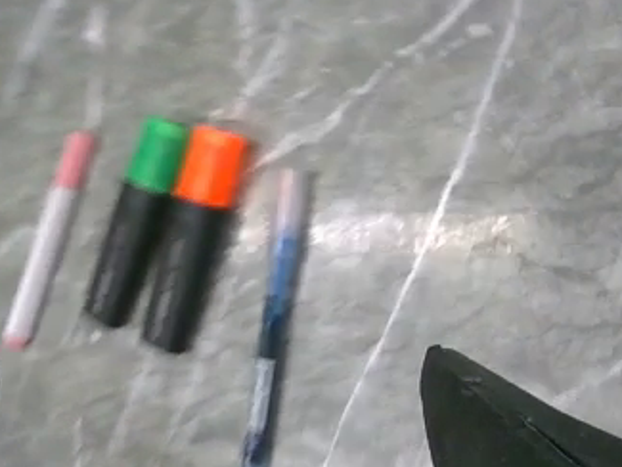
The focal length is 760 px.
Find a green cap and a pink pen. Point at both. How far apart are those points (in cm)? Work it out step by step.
Green cap: pixel (154, 165), depth ≈ 35.3 cm
Pink pen: pixel (83, 142), depth ≈ 39.0 cm
Offset in the image plane ≈ 4.4 cm
Depth offset = 39.0 - 35.3 = 3.7 cm
Total distance = √(offset in the image plane² + depth offset²) = √(4.4² + 3.7²) = 5.7 cm
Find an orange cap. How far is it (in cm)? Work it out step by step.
Position in the image: (213, 161)
Opposite edges: (202, 203), (223, 131)
Size in the image = √((223 - 202)² + (203 - 131)²) = 75 px
Actual size ≈ 3.3 cm
Depth = focal length · actual size / size in the image = 760 · 3.3 / 75 = 33.4 cm
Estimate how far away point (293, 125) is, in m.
0.332
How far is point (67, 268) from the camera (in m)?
0.401
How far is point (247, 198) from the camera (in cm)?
34.3
